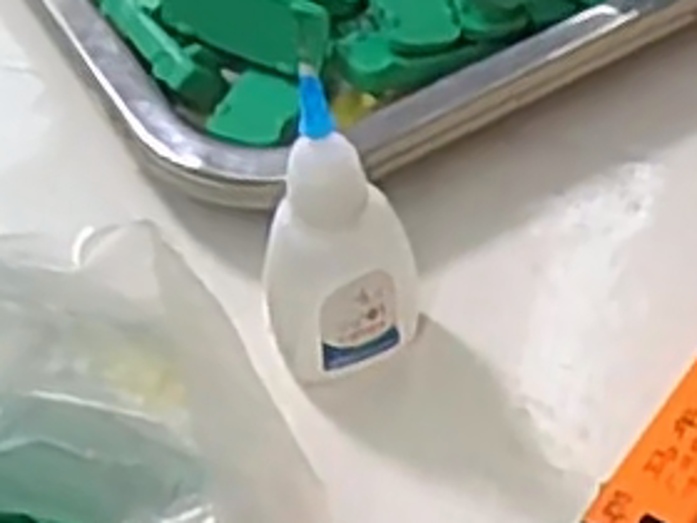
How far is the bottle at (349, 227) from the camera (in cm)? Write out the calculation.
Edges: (301, 70), (394, 355)
Physical span ≈ 6.8 cm
Apparent span = √((394 − 301)² + (355 − 70)²) = 300 px
Focal length ≈ 1480 px
Distance = focal length × physical span ÷ apparent span = 1480 × 6.8 ÷ 300 = 33.5 cm
